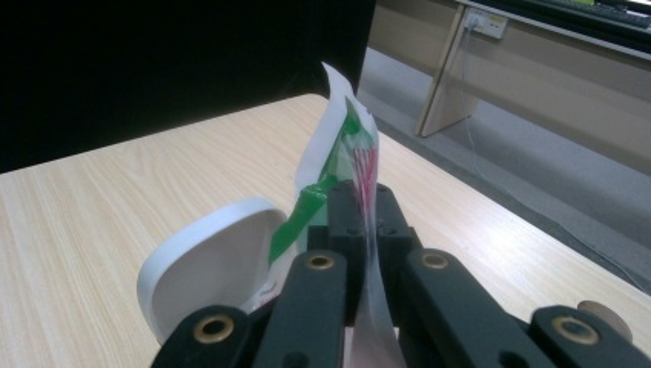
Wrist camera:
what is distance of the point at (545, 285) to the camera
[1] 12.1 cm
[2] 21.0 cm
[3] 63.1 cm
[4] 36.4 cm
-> 4
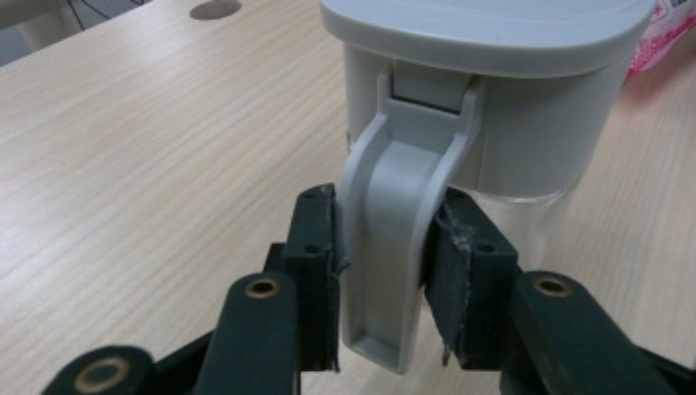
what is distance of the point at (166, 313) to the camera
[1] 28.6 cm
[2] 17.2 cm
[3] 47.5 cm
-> 2
